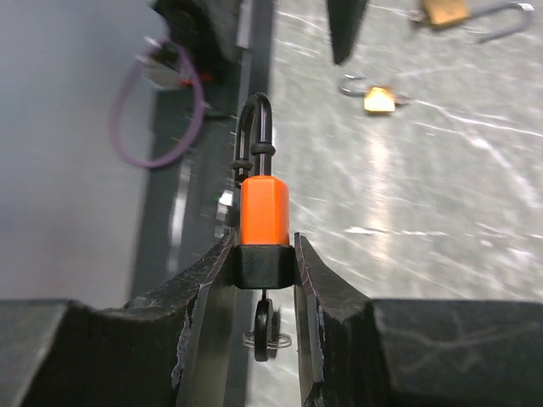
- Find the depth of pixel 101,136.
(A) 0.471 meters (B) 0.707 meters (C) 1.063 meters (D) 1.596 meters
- A
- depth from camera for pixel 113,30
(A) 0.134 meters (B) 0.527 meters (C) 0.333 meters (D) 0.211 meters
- B
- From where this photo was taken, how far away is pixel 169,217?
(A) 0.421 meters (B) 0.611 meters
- A
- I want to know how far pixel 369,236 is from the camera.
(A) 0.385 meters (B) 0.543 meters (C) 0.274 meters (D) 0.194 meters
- A
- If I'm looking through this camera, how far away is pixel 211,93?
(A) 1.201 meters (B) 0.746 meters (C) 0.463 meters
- C
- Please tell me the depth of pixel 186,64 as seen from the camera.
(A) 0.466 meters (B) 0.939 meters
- A
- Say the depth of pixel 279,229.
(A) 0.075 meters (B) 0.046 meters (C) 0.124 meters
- C
